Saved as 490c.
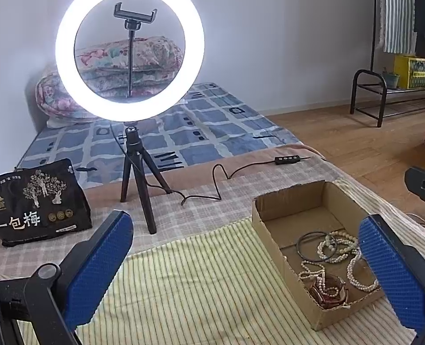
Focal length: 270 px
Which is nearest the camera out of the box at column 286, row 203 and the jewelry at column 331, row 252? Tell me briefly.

That would be the jewelry.

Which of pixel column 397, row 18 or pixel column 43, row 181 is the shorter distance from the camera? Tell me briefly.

pixel column 43, row 181

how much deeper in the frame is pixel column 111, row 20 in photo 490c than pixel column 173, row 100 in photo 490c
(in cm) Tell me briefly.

89.6 centimeters.

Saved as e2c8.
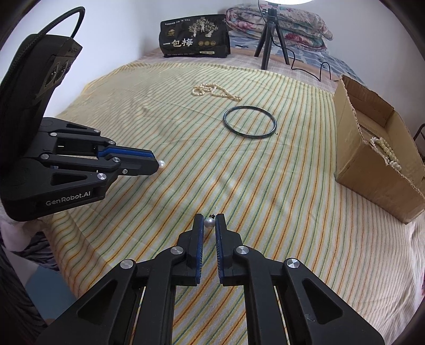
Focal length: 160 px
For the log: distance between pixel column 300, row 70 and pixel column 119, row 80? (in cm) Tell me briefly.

Looks like 52.2 centimeters.

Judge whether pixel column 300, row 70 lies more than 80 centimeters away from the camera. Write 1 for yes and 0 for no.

0

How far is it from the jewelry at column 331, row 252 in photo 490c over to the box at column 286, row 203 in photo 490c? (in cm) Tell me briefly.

Estimated: 13.1 centimeters.

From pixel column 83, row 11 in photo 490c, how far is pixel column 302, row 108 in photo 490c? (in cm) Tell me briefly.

My estimate is 197.6 centimeters.

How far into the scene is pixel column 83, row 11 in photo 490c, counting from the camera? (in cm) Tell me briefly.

It's roughly 34.0 centimeters from the lens.

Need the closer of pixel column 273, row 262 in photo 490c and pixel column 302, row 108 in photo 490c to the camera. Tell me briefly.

Pixel column 273, row 262 in photo 490c is in front.

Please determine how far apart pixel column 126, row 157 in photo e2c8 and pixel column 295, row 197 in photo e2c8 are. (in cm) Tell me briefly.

It's about 15.7 centimeters.

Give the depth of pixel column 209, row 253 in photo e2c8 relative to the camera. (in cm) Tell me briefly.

Around 11.7 centimeters.

